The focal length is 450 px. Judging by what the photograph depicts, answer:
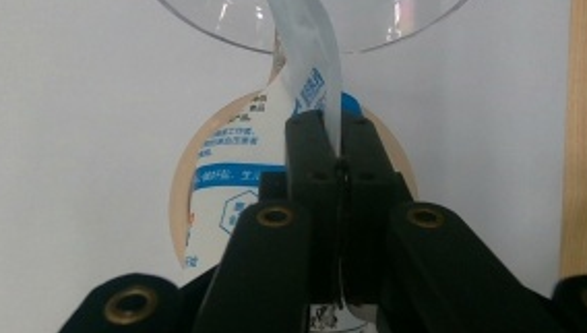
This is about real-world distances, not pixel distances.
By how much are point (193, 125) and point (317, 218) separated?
16.6 cm

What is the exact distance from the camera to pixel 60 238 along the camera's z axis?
0.759 ft

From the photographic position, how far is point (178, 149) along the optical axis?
238 millimetres

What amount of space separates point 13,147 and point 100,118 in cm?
4.8

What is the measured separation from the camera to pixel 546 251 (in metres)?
0.239

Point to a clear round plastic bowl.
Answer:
[437,5]

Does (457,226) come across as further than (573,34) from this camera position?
No

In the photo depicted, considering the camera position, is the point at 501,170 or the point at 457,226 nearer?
the point at 457,226

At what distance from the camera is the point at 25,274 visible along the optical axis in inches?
9.02

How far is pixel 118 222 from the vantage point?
0.764 ft

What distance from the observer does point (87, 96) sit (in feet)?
0.786

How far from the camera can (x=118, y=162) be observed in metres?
0.236

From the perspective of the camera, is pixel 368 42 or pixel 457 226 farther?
pixel 368 42

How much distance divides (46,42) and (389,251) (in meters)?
0.238

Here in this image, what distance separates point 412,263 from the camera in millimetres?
69

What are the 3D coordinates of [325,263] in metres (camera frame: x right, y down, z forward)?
(0.006, 0.019, 0.088)

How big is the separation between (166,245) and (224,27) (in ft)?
0.391

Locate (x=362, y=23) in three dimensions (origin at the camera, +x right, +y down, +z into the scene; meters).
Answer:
(0.038, -0.079, 0.248)
